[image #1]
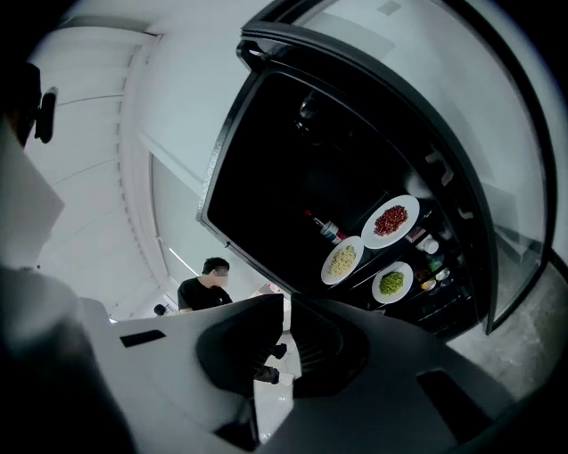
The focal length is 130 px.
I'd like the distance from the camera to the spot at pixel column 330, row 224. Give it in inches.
18.8 inches
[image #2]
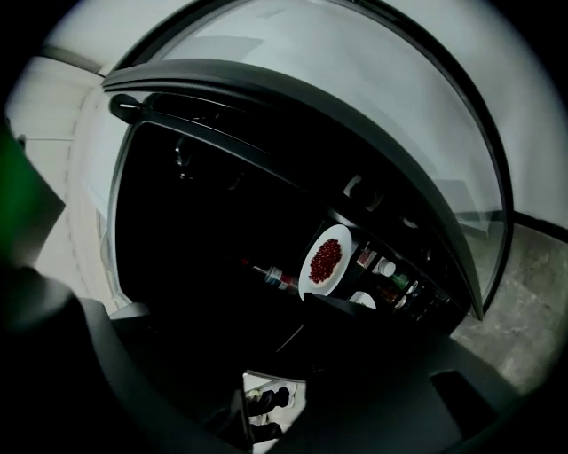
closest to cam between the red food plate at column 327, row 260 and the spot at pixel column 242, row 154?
the spot at pixel column 242, row 154
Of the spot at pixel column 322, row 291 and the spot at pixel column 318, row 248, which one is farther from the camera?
the spot at pixel column 318, row 248
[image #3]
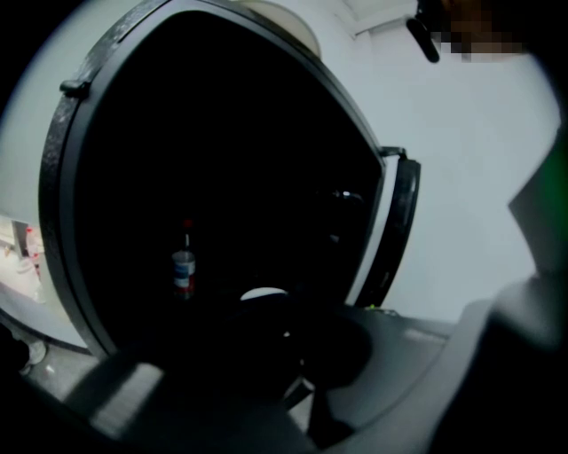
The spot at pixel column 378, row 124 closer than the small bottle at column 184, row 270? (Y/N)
N
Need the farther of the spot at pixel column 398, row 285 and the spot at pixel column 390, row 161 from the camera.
the spot at pixel column 398, row 285
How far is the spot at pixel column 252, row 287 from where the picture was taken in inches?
17.8 inches
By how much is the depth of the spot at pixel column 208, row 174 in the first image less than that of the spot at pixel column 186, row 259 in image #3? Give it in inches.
1.4 inches
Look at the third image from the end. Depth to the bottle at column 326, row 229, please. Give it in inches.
18.6 inches
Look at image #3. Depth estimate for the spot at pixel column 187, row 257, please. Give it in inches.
10.7 inches
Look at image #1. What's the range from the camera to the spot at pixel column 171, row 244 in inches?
69.0 inches
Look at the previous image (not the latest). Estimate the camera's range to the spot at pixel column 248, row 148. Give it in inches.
4.2 inches
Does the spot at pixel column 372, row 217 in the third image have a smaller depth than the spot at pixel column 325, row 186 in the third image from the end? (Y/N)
Y
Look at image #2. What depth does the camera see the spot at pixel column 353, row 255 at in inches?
7.1 inches
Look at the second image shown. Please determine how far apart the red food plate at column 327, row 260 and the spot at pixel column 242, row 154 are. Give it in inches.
7.8 inches
